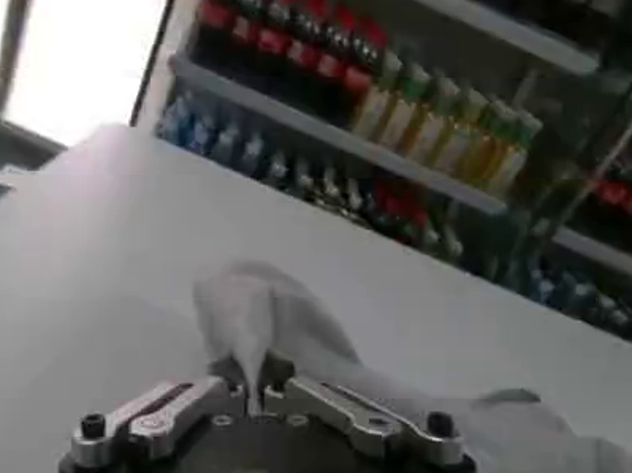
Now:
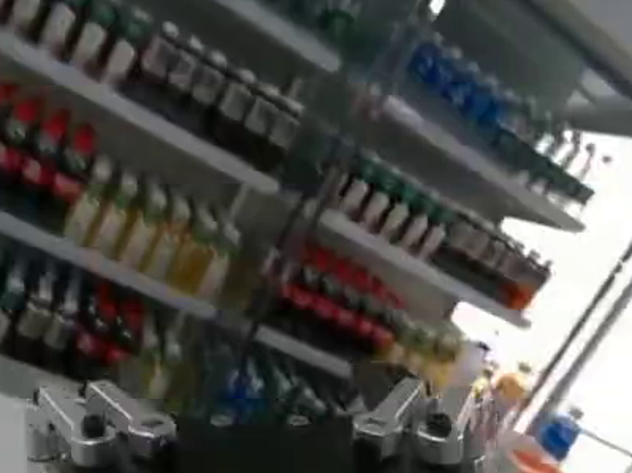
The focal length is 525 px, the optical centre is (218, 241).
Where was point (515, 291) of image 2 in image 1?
out of view
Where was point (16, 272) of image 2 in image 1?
[302, 170]
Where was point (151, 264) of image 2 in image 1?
[439, 159]
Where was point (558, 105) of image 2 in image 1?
out of view
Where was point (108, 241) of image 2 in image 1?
[396, 135]
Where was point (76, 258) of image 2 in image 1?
[365, 153]
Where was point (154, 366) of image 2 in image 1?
hidden
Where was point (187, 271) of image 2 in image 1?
[478, 165]
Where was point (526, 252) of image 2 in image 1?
out of view
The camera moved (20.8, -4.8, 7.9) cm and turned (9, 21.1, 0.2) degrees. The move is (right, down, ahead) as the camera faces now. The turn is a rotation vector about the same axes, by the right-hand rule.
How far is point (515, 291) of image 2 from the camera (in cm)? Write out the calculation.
Same point in image 1: out of view, so can't triangulate
Depth by eye: about 165.0 cm
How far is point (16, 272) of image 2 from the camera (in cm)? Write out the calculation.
Same point in image 1: (302, 170)
Lens distortion: small
Corrected for the turn = (302, 170) rotated by (-9, -21.1, -0.2) degrees = (106, 254)
Disparity in x = 106 - 16 = 90 px
Pixels from centre = 106 - 218 = -112 px
Depth = (focal length * move right - pixels from centre * move ahead) / disparity = (525 * 20.8 - (-112) * 7.9) / 90 = (10920 - (-884.8)) / 90 = 11804.8 / 90 = 131.2 cm
